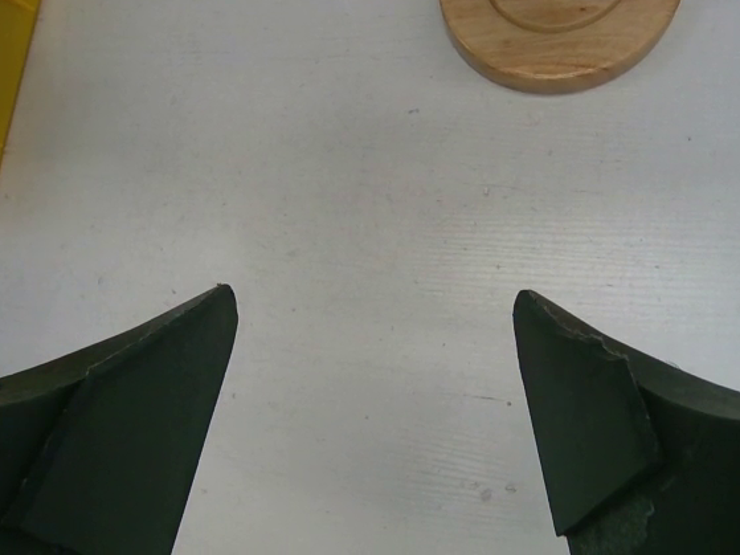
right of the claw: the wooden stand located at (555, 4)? Yes.
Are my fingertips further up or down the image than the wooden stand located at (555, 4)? Down.
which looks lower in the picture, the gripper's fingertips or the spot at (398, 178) The gripper's fingertips.
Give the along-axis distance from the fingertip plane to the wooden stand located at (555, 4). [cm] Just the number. 23.9
